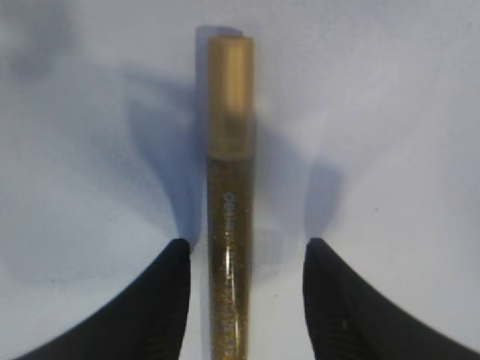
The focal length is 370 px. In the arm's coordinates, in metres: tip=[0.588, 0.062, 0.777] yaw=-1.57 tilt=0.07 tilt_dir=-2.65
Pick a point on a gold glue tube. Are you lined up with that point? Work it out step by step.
Gold glue tube: at (230, 52)
Where the gripper would land: (247, 264)
Error right in the picture ~ -0.005 m
Error up in the picture ~ 0.066 m
Picture right, in the arm's axes = (cos(yaw), sin(yaw)) = (cos(-1.57), sin(-1.57)) = (0.001, -1.000)
Picture up, in the arm's axes = (-sin(yaw), cos(yaw)) = (1.000, 0.001)
Move = error right * picture right + error up * picture up = -0.005 * (0.001, -1.000) + 0.066 * (1.000, 0.001) = (0.066, 0.005) m
Goal = tip + move = (0.588, 0.062) + (0.066, 0.005) = (0.654, 0.067) m
Distance to move = sqrt(0.066**2 + 0.005**2) = 0.066 m
Lined up (within 0.02 m)? 0.066 >= 0.02, so no
